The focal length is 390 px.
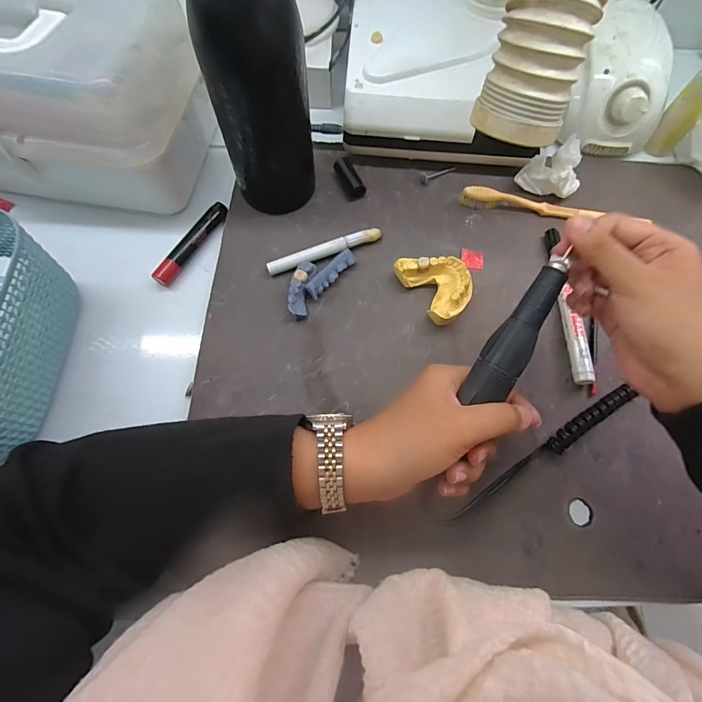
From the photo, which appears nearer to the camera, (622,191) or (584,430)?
(584,430)

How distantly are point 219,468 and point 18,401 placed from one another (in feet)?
0.51

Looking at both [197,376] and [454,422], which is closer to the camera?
[454,422]

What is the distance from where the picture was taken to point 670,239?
0.22 meters

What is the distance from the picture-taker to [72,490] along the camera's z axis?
213mm

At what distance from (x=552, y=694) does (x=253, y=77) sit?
0.33 m

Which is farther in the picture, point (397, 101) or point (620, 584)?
point (397, 101)

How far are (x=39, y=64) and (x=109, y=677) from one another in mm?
355

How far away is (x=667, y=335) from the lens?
0.20 m

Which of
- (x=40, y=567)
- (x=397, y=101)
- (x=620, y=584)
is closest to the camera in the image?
(x=40, y=567)

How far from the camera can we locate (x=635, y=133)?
1.216ft

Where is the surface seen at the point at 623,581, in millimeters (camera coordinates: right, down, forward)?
(191, 161, 274)

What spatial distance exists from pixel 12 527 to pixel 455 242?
1.175 feet

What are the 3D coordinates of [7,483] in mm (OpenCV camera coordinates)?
(-175, 67, 212)

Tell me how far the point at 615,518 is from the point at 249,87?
0.40 meters

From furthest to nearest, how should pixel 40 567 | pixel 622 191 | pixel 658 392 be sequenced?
pixel 622 191, pixel 658 392, pixel 40 567

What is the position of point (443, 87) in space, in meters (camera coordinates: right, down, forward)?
(0.082, -0.233, 0.330)

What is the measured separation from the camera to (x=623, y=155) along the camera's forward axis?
0.39m

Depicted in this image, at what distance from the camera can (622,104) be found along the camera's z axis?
0.34 m

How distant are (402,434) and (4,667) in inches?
8.17

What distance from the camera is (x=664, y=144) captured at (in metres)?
0.39

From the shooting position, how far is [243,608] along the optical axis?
0.563 ft

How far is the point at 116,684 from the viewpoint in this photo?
0.15 m
